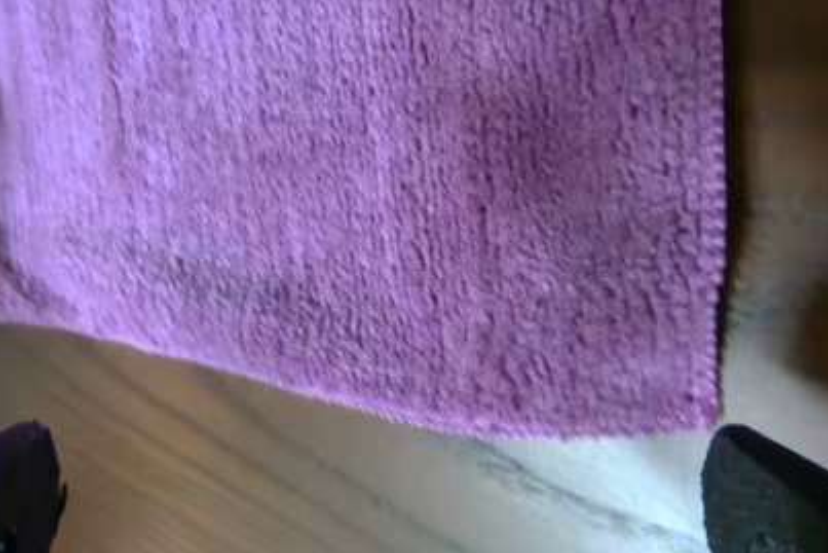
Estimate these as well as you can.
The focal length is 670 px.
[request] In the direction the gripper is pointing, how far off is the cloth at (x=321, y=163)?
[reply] 76 millimetres.
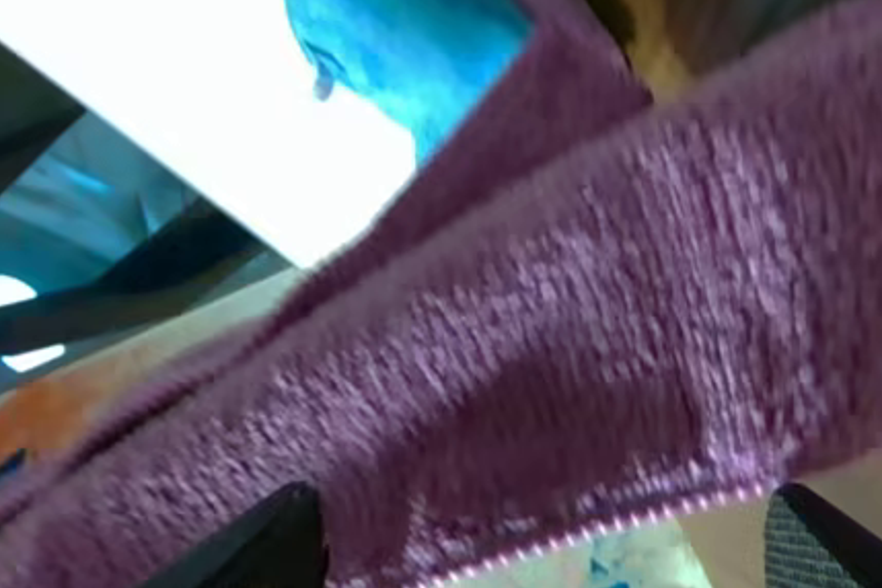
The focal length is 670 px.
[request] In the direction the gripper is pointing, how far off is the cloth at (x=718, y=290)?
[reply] 33 millimetres.
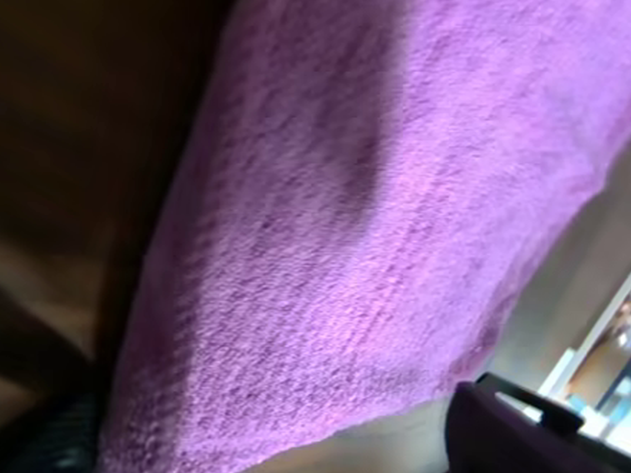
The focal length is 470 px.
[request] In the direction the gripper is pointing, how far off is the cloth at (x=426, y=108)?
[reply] 55 millimetres.
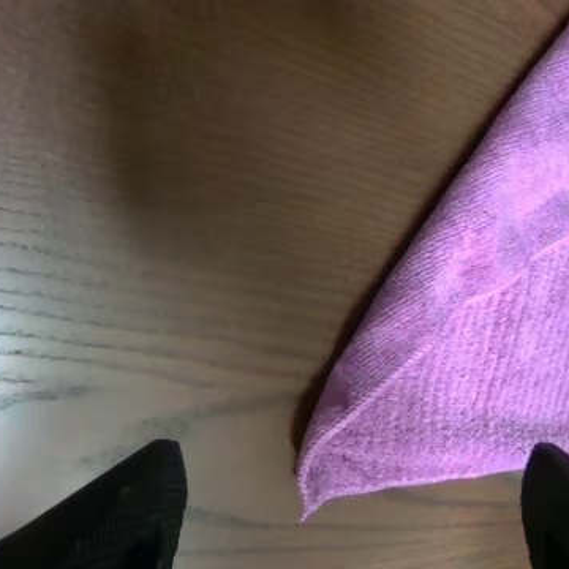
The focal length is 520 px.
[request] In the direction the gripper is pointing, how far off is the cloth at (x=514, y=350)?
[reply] 167 millimetres.
